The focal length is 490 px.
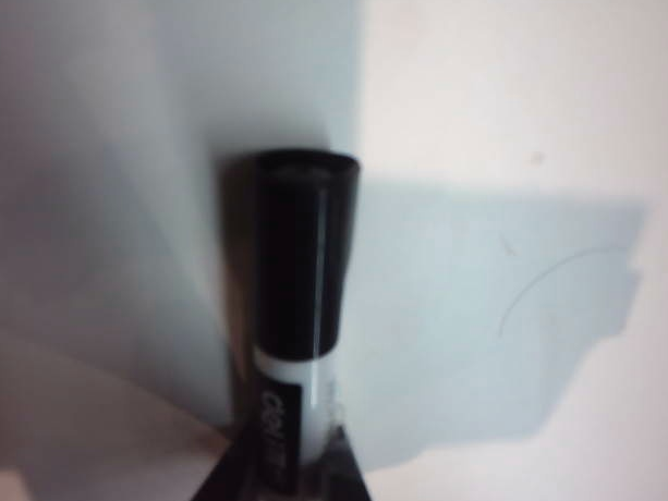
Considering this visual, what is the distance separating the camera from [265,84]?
0.07 metres

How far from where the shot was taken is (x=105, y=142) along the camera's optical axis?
0.235 ft

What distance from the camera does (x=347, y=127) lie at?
79 mm

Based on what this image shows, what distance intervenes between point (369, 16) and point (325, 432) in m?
0.07

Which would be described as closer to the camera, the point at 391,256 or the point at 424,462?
the point at 391,256

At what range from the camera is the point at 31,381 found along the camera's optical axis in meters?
0.09

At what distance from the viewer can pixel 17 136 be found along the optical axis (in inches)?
2.73

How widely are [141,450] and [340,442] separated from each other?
0.04 meters

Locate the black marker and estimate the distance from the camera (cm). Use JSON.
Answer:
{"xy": [303, 258], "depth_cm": 7.1}

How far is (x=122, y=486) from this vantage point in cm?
10.4

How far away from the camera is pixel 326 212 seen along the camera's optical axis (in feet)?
0.23

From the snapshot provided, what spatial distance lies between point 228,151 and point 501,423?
0.317 feet

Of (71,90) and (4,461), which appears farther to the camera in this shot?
(4,461)

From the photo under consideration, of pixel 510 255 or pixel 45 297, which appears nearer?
pixel 45 297

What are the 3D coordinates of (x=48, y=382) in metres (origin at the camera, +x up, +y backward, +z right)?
(-0.023, -0.088, -0.050)

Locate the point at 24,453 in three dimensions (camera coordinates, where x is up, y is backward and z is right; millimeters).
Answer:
(-38, -94, -58)

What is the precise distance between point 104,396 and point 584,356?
0.11 meters

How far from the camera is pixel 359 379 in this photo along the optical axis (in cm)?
10.7
